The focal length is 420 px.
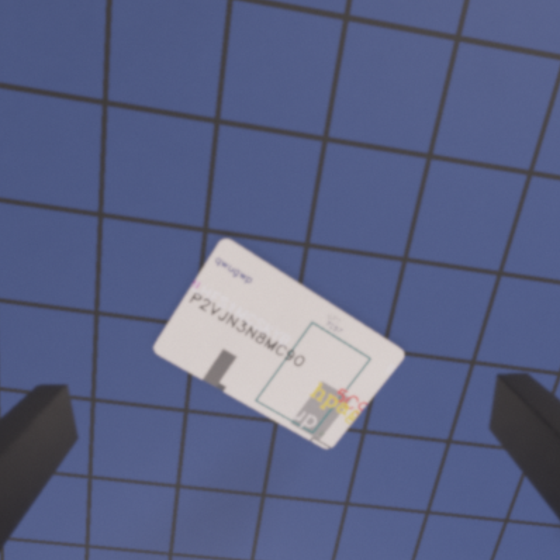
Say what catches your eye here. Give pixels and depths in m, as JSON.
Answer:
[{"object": "card", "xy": [276, 346], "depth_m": 0.165}]

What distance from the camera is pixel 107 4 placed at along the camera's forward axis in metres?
0.134

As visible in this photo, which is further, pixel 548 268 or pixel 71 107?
pixel 548 268

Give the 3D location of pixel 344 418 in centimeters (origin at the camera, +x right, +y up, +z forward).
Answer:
(2.7, -5.8, 17.4)

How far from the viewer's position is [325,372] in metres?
0.169

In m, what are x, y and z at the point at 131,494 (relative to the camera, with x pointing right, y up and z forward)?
(-0.065, -0.094, 0.181)

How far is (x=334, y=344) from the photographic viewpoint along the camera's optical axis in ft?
0.543

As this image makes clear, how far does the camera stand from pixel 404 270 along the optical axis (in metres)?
0.160

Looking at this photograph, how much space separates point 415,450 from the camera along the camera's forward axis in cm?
18.1

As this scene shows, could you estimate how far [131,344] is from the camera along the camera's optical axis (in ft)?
0.536

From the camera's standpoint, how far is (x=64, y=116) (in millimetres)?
142

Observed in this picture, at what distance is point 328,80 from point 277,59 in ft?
0.060

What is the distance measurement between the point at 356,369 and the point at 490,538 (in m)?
0.111

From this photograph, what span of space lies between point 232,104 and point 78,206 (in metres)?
0.065

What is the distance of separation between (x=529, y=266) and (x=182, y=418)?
0.493ft

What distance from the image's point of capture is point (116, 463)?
177 millimetres
